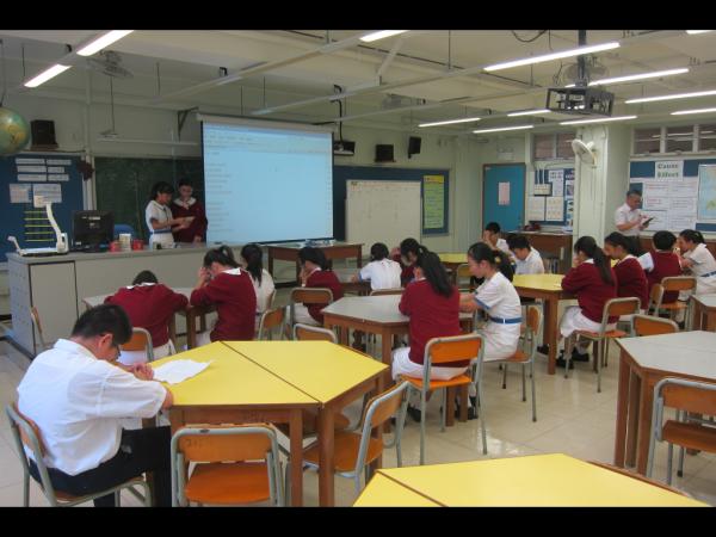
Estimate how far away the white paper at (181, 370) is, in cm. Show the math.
Endpoints: (153, 375), (209, 365)
Physical size: about 26.0 cm
Size in pixels = sqrt((209 - 153)^2 + (375 - 365)^2) = 57 px
Focal length: about 580 px
Depth = focal length * physical size / size in pixels = 580 * 26.0 / 57 = 264.6 cm
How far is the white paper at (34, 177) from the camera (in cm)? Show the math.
Endpoints: (17, 177), (47, 178)
Physical size: about 36.5 cm
Size in pixels = sqrt((47 - 17)^2 + (178 - 177)^2) = 30 px
Depth = focal length * physical size / size in pixels = 580 * 36.5 / 30 = 705.7 cm
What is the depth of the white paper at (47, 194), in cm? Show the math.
Endpoints: (32, 195), (62, 195)
Physical size: about 36.3 cm
Size in pixels = 62 - 32 = 30 px
Depth = focal length * physical size / size in pixels = 580 * 36.3 / 30 = 701.8 cm
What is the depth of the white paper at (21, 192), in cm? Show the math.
Endpoints: (9, 193), (30, 193)
Physical size: about 25.7 cm
Size in pixels = 30 - 9 = 21 px
Depth = focal length * physical size / size in pixels = 580 * 25.7 / 21 = 709.8 cm
